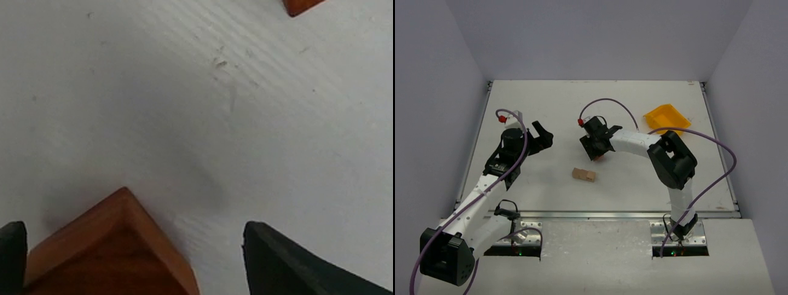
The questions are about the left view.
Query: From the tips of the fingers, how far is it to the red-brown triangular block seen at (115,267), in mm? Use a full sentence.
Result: Distance from the claw tips to the red-brown triangular block seen at (115,267) is estimated at 17 millimeters.
